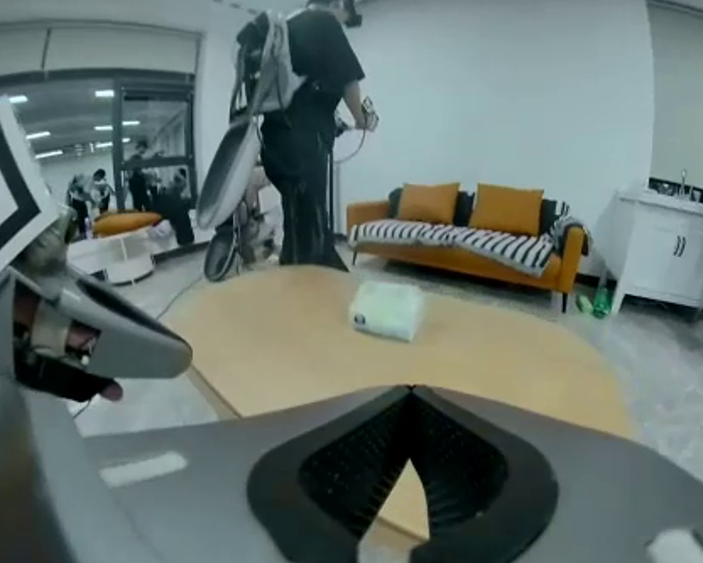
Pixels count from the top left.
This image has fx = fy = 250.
Work out how far the spot at pixel (181,174) is from the spot at pixel (386,38). I need it in centimeters. Roughly is fine. Write numbers in words. two hundred sixty-eight centimetres
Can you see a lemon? no
checking depth order, the spot at pixel (191,239) or the spot at pixel (245,289) nearer the camera? the spot at pixel (245,289)
Could you check which is nearer to the camera, the table at (544,357) or the spot at pixel (514,259)? the table at (544,357)
